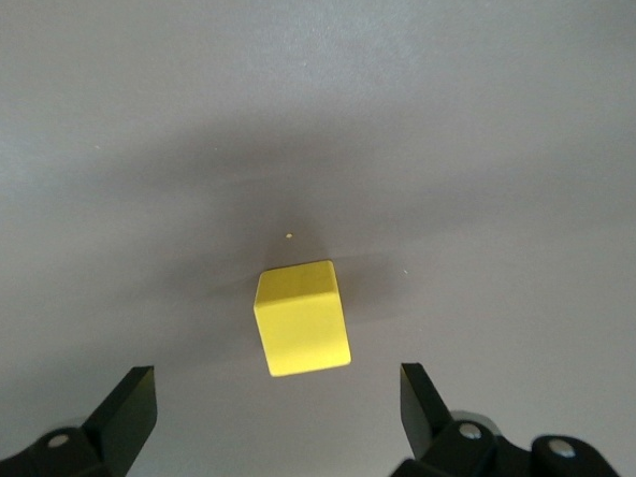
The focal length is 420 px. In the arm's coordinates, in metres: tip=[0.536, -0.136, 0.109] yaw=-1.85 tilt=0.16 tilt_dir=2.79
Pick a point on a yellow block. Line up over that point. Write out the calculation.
Yellow block: pixel (301, 333)
Where the gripper would land: (286, 286)
Gap right in the image ~ 0.008 m
Gap up in the image ~ -0.024 m
Image right, in the arm's axes = (cos(yaw), sin(yaw)) = (cos(-1.85), sin(-1.85)) = (-0.276, -0.961)
Image up, in the arm's axes = (-sin(yaw), cos(yaw)) = (0.961, -0.276)
Move = gap right * image right + gap up * image up = 0.008 * (-0.276, -0.961) + (-0.024) * (0.961, -0.276) = (-0.025, -0.001) m
Goal = tip + move = (0.536, -0.136) + (-0.025, -0.001) = (0.511, -0.137) m
Length of the move = sqrt((-0.025)**2 + (-0.001)**2) = 0.025 m
Lined up before moving (within 0.02 m)? 0.025 >= 0.02, so no
